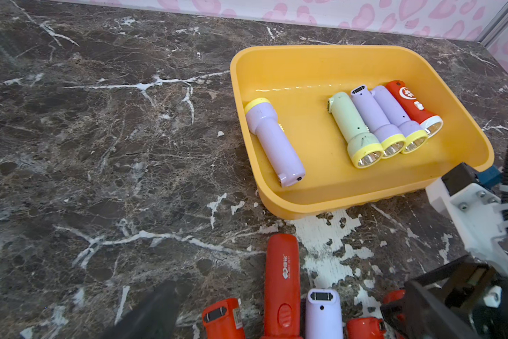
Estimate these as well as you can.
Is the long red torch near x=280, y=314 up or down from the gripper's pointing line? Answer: down
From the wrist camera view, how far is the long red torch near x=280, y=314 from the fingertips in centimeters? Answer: ~14.5 centimetres
